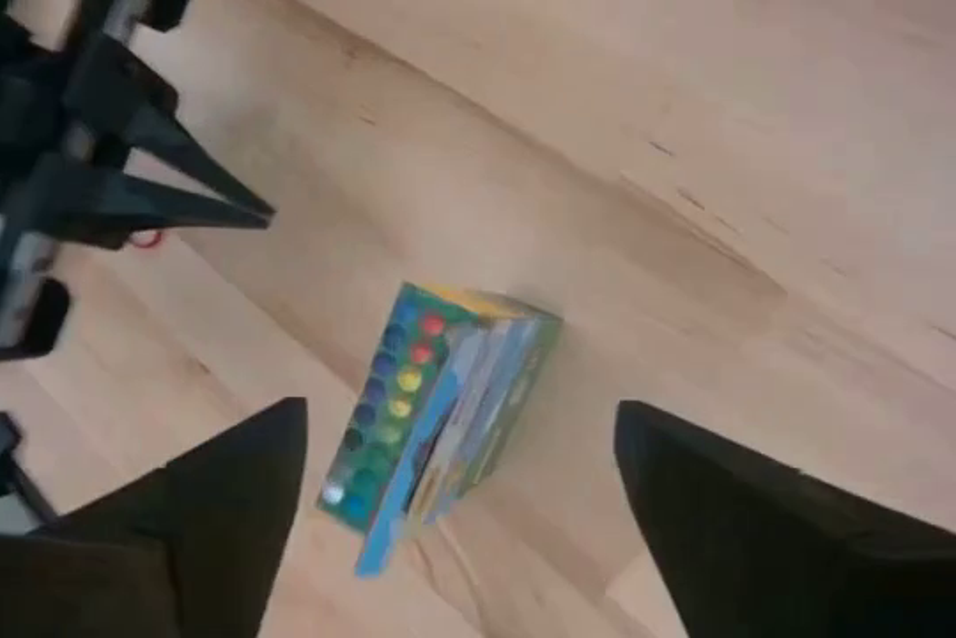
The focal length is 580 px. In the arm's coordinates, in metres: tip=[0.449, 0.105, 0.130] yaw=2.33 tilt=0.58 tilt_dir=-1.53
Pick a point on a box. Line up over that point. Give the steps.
Box: at (434, 413)
Going straight down, the gripper lands at: (590, 371)
Offset right in the picture ≈ -0.024 m
Offset up in the picture ≈ -0.005 m
Picture right, in the arm's axes = (cos(yaw), sin(yaw)) = (cos(2.33), sin(2.33)) = (-0.688, 0.725)
Picture up, in the arm's axes = (-sin(yaw), cos(yaw)) = (-0.725, -0.688)
Move = offset right · picture right + offset up · picture up = -0.024 · (-0.688, 0.725) + (-0.005) · (-0.725, -0.688) = (0.020, -0.014) m
New position = tip + move = (0.449, 0.105) + (0.020, -0.014) = (0.469, 0.091) m
Length of the move = √(0.020² + (-0.014)²) = 0.024 m
Already lined up (within 0.02 m)? 0.024 ≥ 0.02, so no
